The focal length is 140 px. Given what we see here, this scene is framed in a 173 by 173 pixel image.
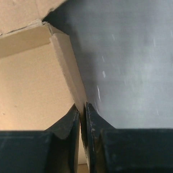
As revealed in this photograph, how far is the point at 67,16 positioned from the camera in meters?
0.15

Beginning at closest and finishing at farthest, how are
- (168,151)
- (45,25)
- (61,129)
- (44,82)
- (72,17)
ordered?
(168,151), (61,129), (45,25), (72,17), (44,82)

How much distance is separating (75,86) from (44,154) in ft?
0.30

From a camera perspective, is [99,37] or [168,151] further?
[99,37]

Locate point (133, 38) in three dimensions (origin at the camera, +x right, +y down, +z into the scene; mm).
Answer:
(50, -51, 151)

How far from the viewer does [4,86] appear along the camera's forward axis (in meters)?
0.18

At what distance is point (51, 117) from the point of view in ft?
0.61

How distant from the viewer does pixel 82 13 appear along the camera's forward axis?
0.486 feet

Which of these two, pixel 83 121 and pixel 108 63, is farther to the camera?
pixel 108 63

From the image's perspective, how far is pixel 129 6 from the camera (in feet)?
0.47

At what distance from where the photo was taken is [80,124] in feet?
0.39

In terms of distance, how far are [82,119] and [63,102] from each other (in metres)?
0.06

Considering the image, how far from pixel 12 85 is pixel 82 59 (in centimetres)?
9.6

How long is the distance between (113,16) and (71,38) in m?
0.05

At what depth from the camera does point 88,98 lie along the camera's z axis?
0.582 feet

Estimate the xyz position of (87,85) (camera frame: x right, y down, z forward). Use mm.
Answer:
(1, -1, 172)

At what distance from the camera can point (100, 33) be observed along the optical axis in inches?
6.01

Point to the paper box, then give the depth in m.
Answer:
(14, 94), 0.180 m
